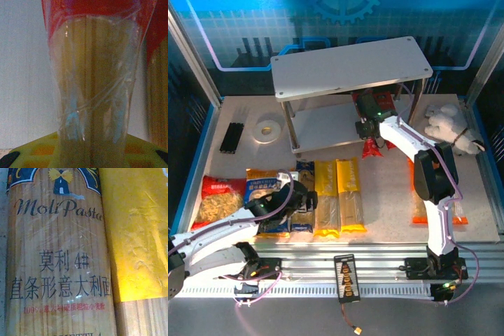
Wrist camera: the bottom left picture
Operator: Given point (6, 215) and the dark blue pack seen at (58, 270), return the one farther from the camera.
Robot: point (6, 215)
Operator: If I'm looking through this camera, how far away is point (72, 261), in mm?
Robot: 149 millimeters
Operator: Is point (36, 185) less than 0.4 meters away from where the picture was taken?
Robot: yes
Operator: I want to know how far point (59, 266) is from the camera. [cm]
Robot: 14.6 centimeters
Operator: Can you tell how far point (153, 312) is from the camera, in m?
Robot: 0.157 meters
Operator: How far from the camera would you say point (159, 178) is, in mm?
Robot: 191 millimeters
